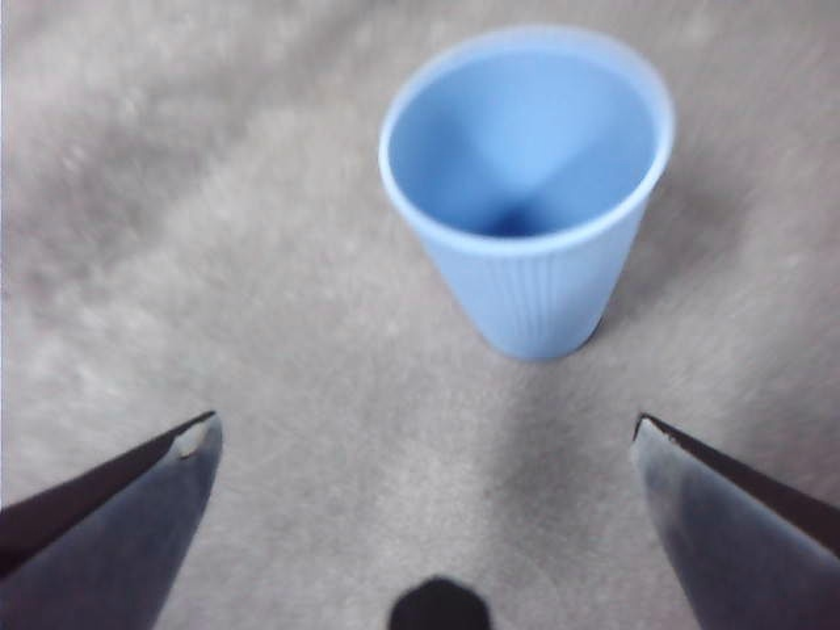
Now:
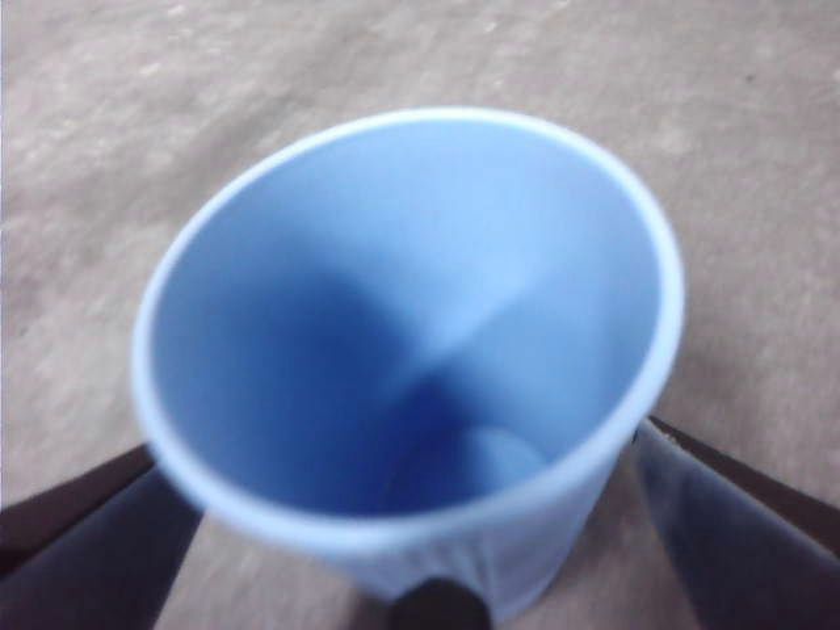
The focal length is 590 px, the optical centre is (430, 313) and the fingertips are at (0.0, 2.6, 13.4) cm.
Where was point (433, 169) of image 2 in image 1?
[528, 74]
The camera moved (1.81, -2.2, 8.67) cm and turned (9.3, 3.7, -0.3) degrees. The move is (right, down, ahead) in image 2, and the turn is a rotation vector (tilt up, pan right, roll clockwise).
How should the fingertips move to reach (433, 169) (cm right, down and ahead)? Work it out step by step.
In image 1: (528, 74)
Lens distortion: small
Corrected for the turn = (528, 74) rotated by (-9.3, -3.7, 0.3) degrees = (486, 181)
Disparity in x = 486 − 433 = 53 px
Pixels from centre = 486 − 430 = 56 px
Depth = (focal length × move right − pixels from centre × move ahead) / disparity = (590 × 1.81 − 56 × 8.67) / 53 = (1067.9 − 485.52) / 53 = 582.38 / 53 = 11.0 cm
Right of the camera = (x − centre x) × depth / focal length = (433 − 430) × 11.0 / 590 = 0.1 cm
Down from the camera = (y − centre y) × depth / focal length = (169 − 313) × 11.0 / 590 = -2.7 cm
Offset = (right, down, depth) − fingertips = (0.1, -2.7, 11.0) − (0.0, 2.6, 13.4) = (0.1, -5.3, -2.4) cm
Would the fingertips close on that exact spot? no
